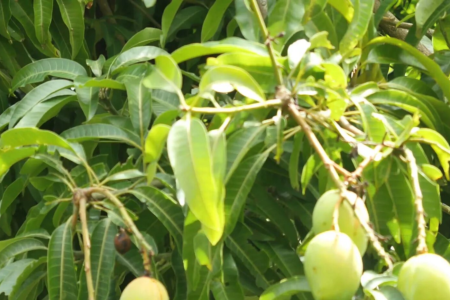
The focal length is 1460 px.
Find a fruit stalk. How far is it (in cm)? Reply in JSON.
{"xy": [337, 179], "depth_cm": 161.3}
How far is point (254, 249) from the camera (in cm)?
192.7
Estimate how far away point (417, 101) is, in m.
1.92
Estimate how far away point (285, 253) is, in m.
1.95
